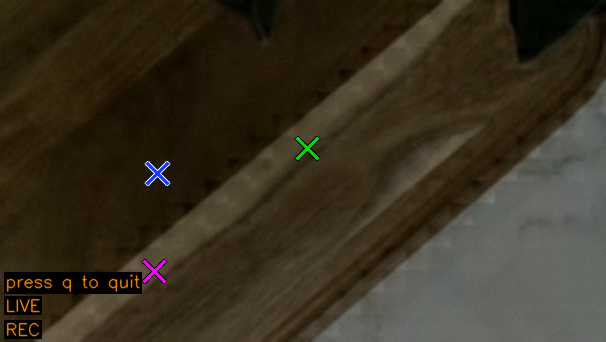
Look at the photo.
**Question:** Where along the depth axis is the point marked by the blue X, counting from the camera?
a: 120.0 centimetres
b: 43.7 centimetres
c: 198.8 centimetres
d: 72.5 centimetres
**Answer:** b

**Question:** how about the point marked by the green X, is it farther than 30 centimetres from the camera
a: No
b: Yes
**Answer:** b

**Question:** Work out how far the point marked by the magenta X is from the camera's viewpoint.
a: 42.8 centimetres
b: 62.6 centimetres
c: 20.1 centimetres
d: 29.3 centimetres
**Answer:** a

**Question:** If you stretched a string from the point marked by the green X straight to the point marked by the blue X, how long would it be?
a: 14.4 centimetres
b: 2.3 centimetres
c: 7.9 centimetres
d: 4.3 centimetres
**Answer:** c

